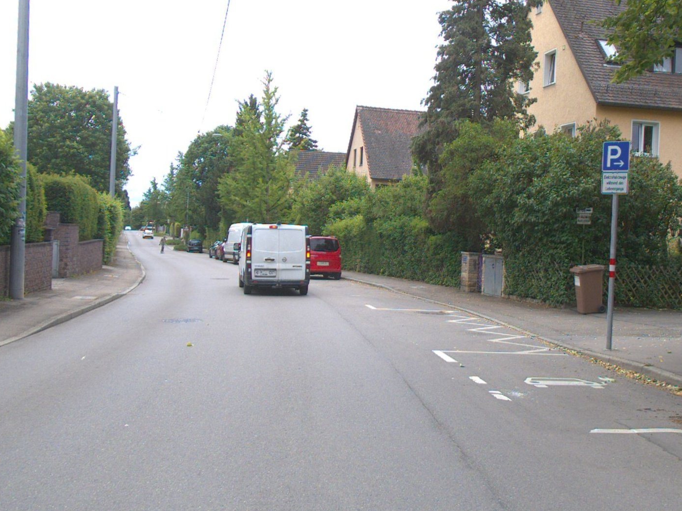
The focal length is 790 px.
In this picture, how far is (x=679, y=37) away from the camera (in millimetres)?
11711

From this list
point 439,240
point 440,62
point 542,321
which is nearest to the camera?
point 542,321

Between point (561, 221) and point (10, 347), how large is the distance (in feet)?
41.3

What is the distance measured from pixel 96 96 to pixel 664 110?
42.9 m

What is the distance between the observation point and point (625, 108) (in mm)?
26891

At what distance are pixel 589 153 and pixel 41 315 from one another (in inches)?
525

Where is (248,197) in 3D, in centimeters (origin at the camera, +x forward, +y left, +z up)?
(6902, 805, 486)

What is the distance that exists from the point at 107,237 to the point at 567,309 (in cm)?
2201

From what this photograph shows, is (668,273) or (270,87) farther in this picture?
(270,87)

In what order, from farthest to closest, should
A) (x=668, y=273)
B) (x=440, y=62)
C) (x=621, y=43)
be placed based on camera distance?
(x=440, y=62) → (x=668, y=273) → (x=621, y=43)

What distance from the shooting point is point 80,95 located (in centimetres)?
5687

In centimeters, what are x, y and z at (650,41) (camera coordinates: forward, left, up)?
(1148, -456, 301)

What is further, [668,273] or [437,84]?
[437,84]

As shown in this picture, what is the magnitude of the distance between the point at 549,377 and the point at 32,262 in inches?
547

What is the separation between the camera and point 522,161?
66.2 feet

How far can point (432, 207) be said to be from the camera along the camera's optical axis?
26.8m

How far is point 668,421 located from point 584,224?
12.2m

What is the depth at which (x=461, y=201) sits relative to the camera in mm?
25530

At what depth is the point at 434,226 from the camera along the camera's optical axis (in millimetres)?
27546

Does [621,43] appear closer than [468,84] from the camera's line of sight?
Yes

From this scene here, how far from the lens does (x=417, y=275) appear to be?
29.8m

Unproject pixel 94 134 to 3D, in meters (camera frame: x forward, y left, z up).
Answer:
(55.90, 17.43, 8.12)

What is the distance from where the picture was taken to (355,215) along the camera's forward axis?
42.2 m
